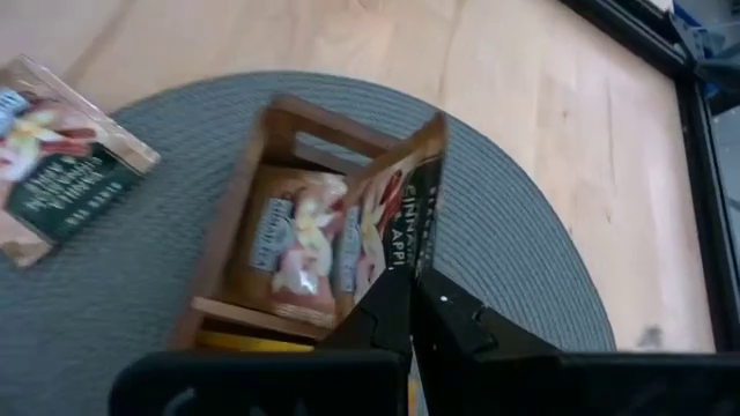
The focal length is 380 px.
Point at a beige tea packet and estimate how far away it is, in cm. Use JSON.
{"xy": [279, 284], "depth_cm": 15.1}
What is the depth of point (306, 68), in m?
0.231
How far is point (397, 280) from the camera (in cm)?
9.1
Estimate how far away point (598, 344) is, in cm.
25.7
